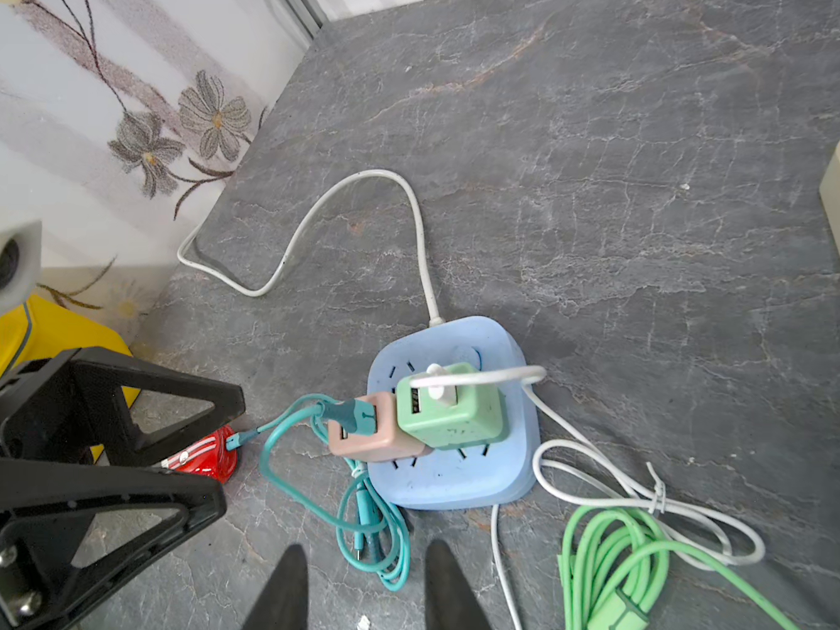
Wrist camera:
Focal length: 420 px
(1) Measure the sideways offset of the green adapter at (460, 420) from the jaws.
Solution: 1.7 inches right.
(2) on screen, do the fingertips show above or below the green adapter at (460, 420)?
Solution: Below.
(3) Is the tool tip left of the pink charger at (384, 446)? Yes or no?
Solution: Yes.
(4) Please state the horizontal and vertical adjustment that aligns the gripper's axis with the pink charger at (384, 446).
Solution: 0.5 inches right, 2.0 inches down.
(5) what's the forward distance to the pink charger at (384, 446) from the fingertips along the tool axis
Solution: ~3.9 inches.
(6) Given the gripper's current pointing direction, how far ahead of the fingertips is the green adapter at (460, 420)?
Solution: ~3.5 inches.
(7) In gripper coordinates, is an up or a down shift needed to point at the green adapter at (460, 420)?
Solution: Down.
